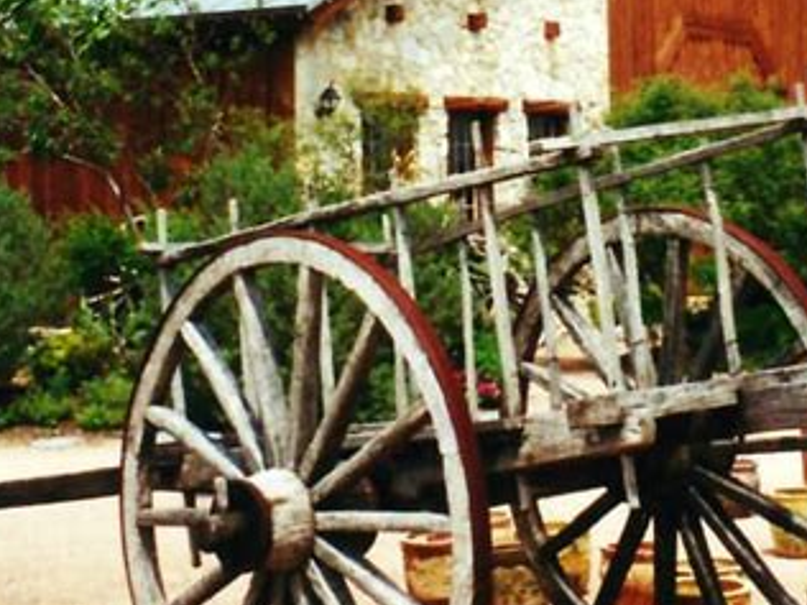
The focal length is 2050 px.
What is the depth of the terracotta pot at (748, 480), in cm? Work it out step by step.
Edges: (747, 456), (737, 520)
Real size ≈ 25.5 cm
Size in the image = √((747 - 737)² + (520 - 456)²) = 65 px
Distance from the camera = focal length · real size / size in the image = 2050 · 25.5 / 65 = 804.2 cm
